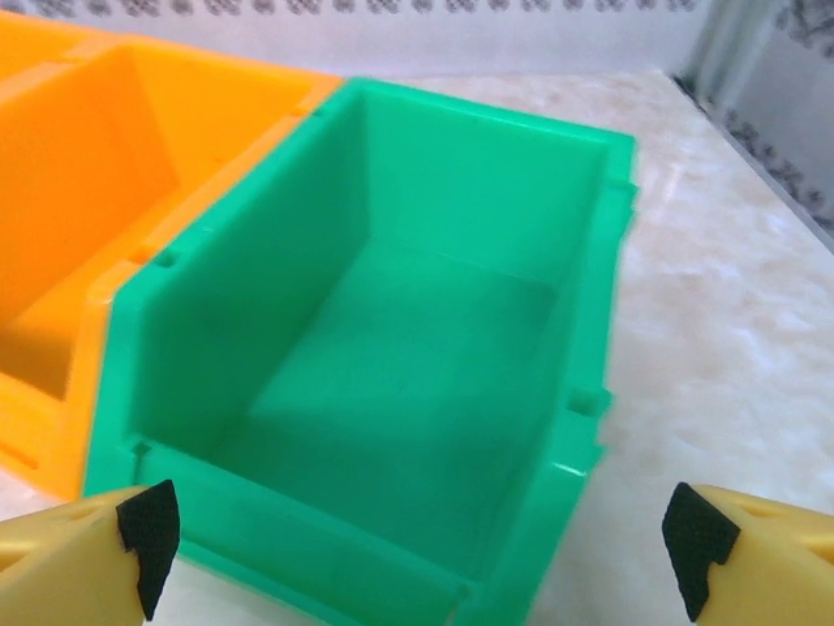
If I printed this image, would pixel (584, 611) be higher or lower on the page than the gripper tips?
lower
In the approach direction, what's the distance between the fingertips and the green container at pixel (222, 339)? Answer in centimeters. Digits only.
8.0
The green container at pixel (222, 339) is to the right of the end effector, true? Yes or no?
no
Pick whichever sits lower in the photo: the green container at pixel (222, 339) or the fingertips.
the fingertips
